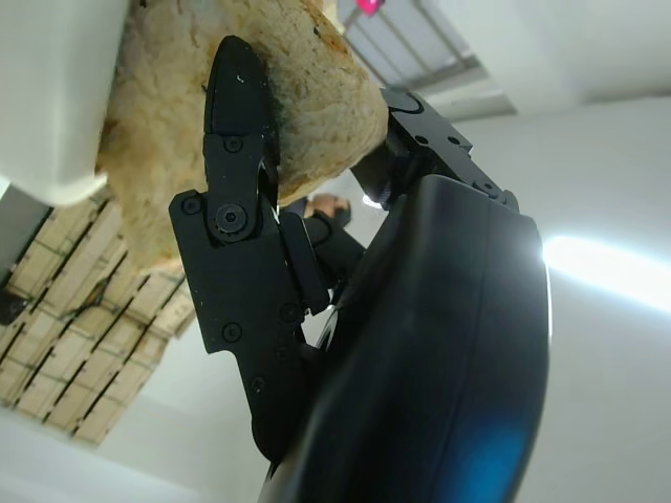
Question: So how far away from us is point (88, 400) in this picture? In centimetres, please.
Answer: The camera is 267.6 centimetres from point (88, 400).

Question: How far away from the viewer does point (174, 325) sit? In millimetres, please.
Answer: It's 2832 millimetres away.

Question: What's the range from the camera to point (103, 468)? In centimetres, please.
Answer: 274.8 centimetres from the camera.

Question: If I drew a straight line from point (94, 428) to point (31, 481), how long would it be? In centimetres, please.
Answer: Around 55.2 centimetres, point to point.

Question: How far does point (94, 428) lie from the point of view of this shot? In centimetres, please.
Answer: About 275.9 centimetres.

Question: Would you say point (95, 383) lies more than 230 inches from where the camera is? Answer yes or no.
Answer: no

